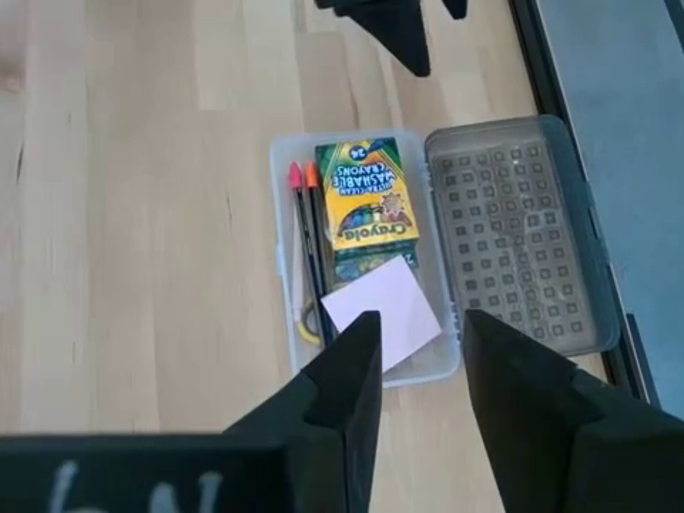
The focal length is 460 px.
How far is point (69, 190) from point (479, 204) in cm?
36.1

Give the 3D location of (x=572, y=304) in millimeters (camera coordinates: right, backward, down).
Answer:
(208, -396, 43)

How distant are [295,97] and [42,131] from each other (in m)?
0.221

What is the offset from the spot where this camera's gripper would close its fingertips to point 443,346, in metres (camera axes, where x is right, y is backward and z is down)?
(0.065, -0.266, 0.057)

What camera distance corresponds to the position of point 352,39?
46.8 cm

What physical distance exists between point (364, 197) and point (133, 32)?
0.278 metres

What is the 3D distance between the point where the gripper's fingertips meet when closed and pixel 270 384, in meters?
0.294

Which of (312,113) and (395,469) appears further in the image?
(312,113)

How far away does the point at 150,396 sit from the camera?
1.210ft

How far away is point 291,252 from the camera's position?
403 mm

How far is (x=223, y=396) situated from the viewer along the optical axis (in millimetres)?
373

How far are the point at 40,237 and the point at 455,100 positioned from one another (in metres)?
0.396

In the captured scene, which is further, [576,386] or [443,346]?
[443,346]

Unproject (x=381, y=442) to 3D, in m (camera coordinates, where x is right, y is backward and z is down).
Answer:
(0.033, -0.373, 0.152)

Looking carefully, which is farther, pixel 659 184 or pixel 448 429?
pixel 659 184

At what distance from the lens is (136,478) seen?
3.4 cm

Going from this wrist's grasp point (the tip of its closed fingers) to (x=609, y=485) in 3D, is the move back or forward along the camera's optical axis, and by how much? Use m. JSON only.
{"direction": "back", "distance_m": 0.059}

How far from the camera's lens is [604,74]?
4.701 feet

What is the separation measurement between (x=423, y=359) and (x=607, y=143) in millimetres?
1323

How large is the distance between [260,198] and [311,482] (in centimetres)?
39.1

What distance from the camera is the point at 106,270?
1.281ft

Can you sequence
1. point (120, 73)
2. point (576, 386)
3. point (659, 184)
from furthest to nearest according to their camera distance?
point (659, 184) → point (120, 73) → point (576, 386)

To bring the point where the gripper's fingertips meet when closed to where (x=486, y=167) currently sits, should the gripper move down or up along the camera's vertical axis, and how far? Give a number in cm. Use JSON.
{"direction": "up", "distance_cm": 10.4}

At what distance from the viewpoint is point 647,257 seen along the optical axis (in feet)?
4.217

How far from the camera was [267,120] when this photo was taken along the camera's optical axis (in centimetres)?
43.7

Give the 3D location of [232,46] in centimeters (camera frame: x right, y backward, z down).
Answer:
(-10.5, -45.4, -20.5)

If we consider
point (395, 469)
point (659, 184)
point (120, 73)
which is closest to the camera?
point (395, 469)
